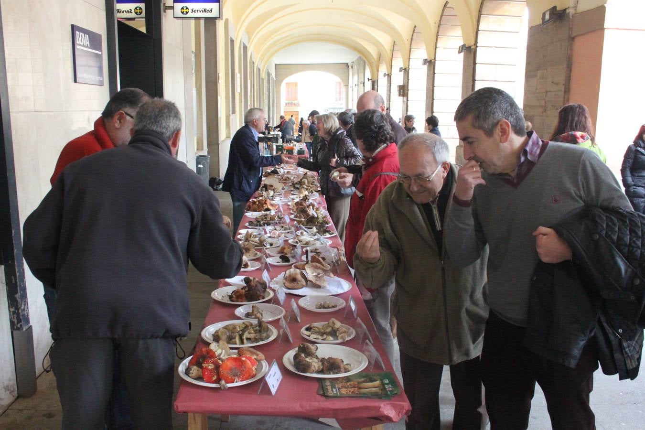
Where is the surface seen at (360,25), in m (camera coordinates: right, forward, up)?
(1.58, 21.34, 7.86)

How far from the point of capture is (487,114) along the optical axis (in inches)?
68.2

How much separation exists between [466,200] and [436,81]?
1356 cm

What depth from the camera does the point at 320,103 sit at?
48.8m

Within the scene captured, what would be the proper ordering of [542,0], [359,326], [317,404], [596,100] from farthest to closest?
[542,0] → [596,100] → [359,326] → [317,404]

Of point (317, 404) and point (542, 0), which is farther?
point (542, 0)

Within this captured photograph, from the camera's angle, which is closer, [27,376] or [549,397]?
[549,397]

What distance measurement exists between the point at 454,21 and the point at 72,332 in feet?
46.4

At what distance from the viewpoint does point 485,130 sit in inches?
69.1

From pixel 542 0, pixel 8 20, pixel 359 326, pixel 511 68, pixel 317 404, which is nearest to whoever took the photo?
pixel 317 404

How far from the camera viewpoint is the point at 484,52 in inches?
440

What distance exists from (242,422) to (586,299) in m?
1.99

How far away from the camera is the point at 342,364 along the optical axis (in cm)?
179

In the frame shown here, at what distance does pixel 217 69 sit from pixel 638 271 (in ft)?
35.7

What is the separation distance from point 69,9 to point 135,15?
299cm

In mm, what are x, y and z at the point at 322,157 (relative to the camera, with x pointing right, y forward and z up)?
(3, 5465, 606)

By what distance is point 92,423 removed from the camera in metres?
1.82

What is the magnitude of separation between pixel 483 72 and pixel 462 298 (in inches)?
398

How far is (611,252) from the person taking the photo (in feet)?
5.03

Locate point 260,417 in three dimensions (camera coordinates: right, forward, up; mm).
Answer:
(-354, 2918, -1150)

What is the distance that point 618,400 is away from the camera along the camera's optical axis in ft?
10.4

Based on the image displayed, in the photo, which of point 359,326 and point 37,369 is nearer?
point 359,326

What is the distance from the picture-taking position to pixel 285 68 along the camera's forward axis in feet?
123
